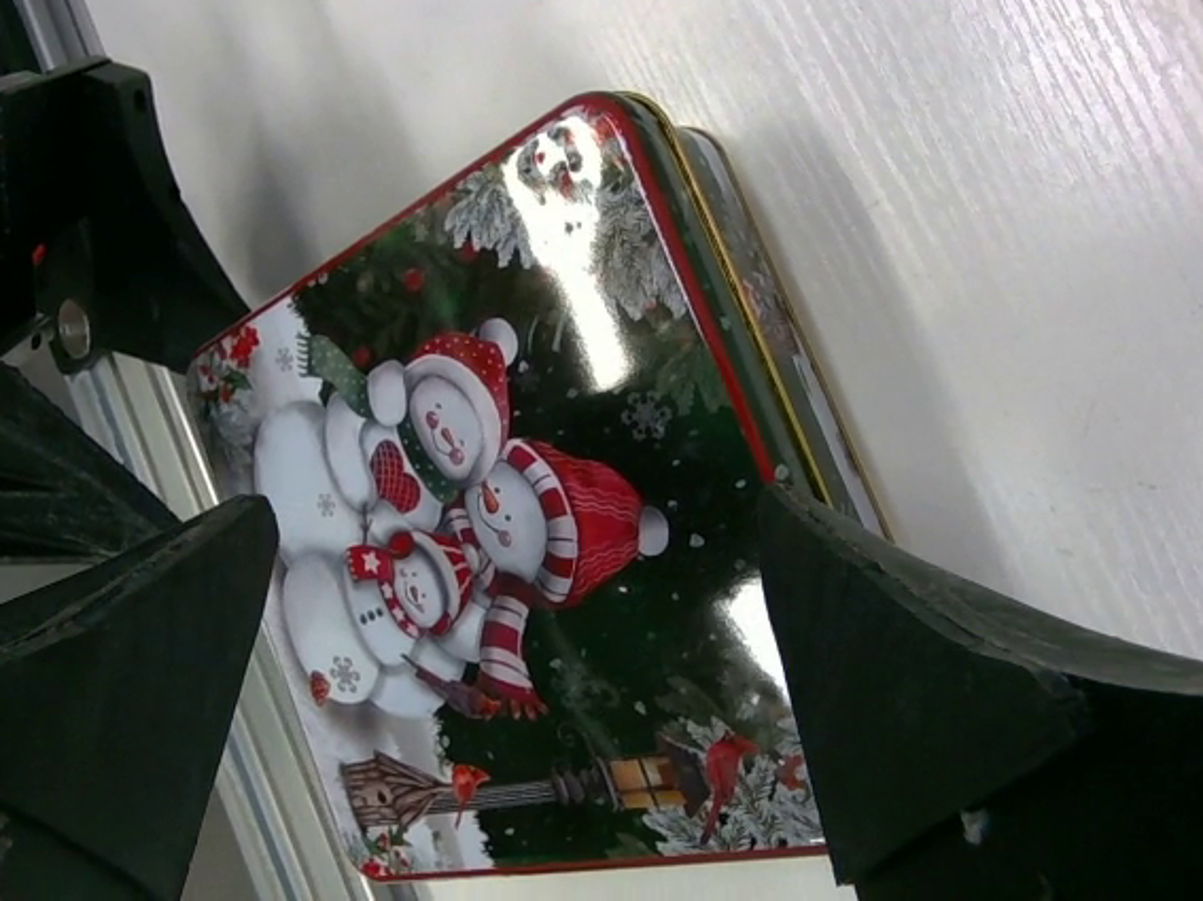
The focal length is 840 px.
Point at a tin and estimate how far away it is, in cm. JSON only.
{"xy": [512, 422], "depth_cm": 19.3}
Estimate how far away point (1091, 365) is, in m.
0.176
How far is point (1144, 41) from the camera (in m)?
0.162
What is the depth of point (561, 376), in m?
0.185
